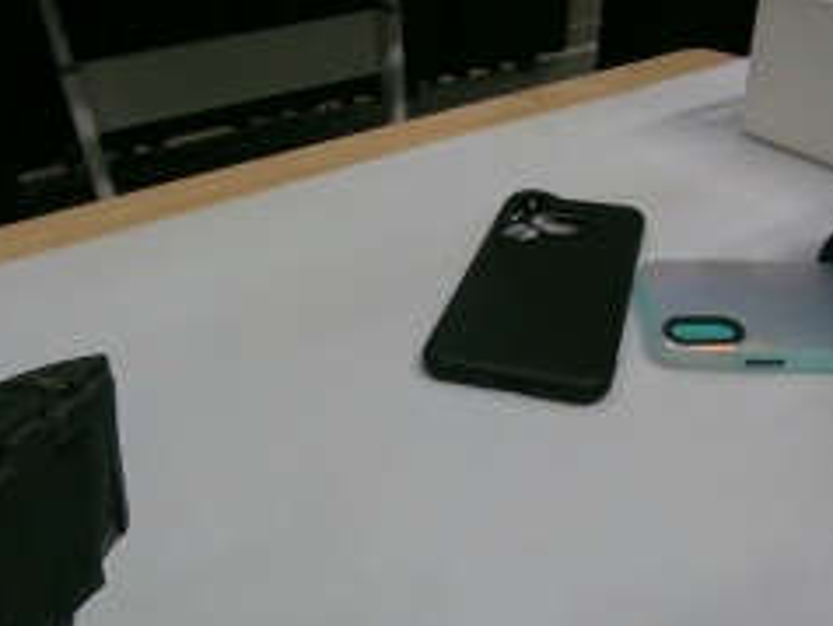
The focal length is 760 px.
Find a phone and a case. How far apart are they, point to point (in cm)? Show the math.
Phone: pixel (803, 313), depth: about 33.1 cm
Case: pixel (540, 292), depth: about 34.5 cm
Offset across the image: about 11.4 cm
Depth offset = 34.5 - 33.1 = 1.4 cm
Straight-line distance = sqrt(offset across the image^2 + depth offset^2) = sqrt(11.4^2 + 1.4^2) = 11.5 cm
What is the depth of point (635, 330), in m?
0.336
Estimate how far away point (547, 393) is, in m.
0.298
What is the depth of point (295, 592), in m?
0.232
